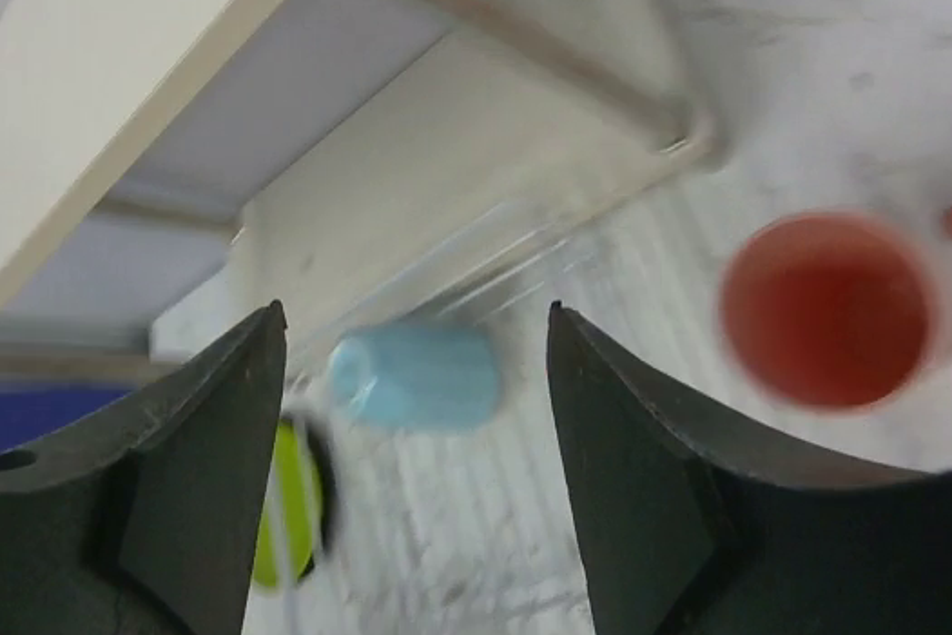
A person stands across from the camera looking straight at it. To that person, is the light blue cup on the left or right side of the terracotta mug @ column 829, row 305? right
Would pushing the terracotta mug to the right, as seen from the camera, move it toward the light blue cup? no
